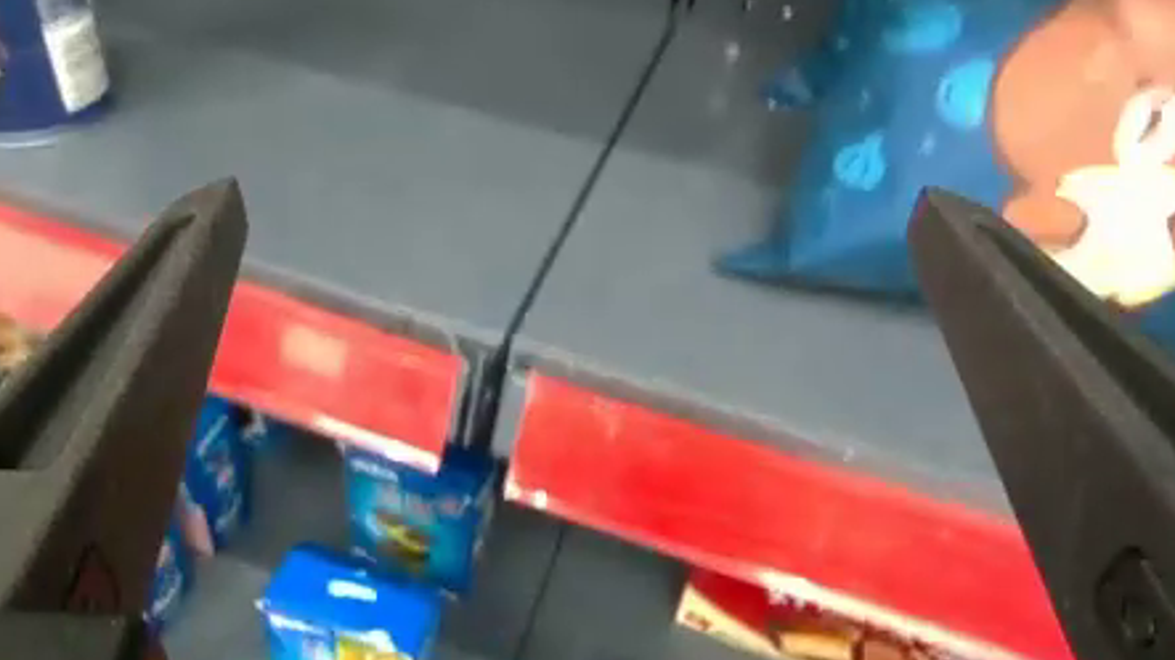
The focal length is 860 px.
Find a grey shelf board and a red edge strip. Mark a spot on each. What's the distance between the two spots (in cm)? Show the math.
Grey shelf board: at (810, 372), depth ≈ 28.5 cm
Red edge strip: at (775, 518), depth ≈ 26.4 cm
Gap across the image ≈ 4.5 cm
Depth gap = 28.5 − 26.4 = 2.1 cm
Total distance = √(gap across the image² + depth gap²) = √(4.5² + 2.1²) = 5.0 cm
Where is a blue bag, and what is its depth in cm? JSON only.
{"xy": [1094, 67], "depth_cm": 26.3}
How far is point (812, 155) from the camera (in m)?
0.310
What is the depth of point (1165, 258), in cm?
26.2
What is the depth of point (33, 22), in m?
0.321
